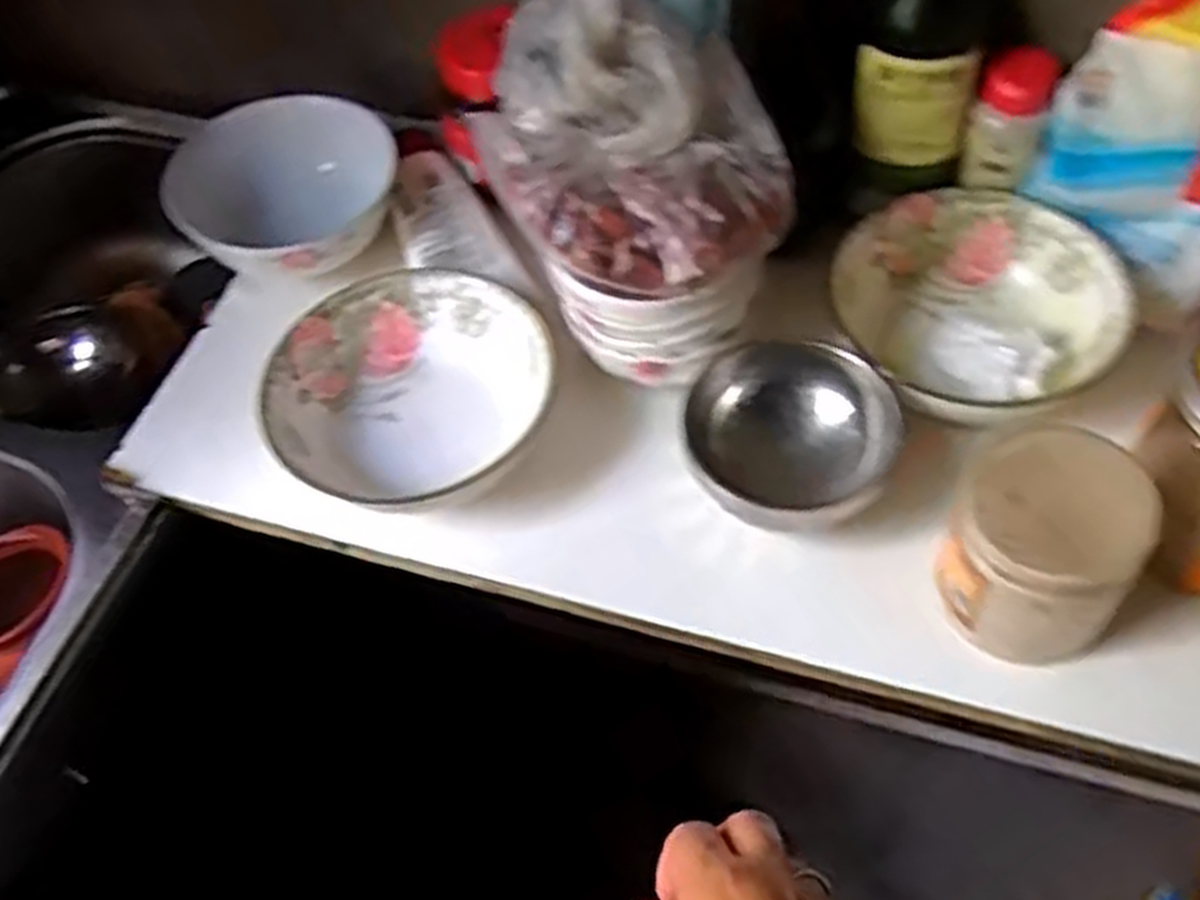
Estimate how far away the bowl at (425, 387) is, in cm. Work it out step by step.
Edges: (261, 387), (554, 387)
True size ≈ 17.0 cm
Apparent size = 554 − 261 = 293 px
Focal length ≈ 1100 px
Depth = focal length × true size ÷ apparent size = 1100 × 17.0 ÷ 293 = 63.8 cm
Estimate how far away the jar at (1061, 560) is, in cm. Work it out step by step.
Edges: (1048, 426), (1048, 663)
True size ≈ 11.4 cm
Apparent size = 663 − 426 = 237 px
Depth = focal length × true size ÷ apparent size = 1100 × 11.4 ÷ 237 = 52.9 cm
